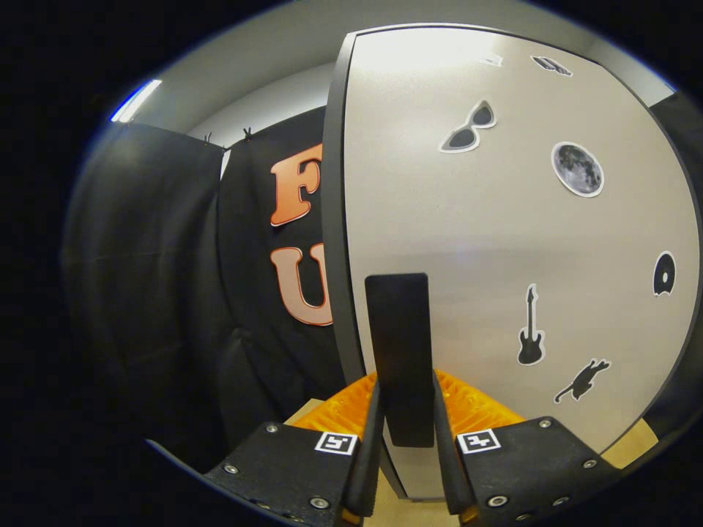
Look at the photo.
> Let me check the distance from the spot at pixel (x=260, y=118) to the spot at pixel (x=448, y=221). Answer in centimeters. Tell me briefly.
Around 118.8 cm.
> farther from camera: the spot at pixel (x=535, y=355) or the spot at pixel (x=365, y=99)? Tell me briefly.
The spot at pixel (x=365, y=99) is farther.
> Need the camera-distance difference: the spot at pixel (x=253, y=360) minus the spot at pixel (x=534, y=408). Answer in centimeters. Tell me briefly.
It's 69.4 cm deeper.
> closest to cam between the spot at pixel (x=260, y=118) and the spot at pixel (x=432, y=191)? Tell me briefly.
The spot at pixel (x=432, y=191) is nearer.
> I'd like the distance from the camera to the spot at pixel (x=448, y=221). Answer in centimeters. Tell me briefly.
12.8 cm, roughly.
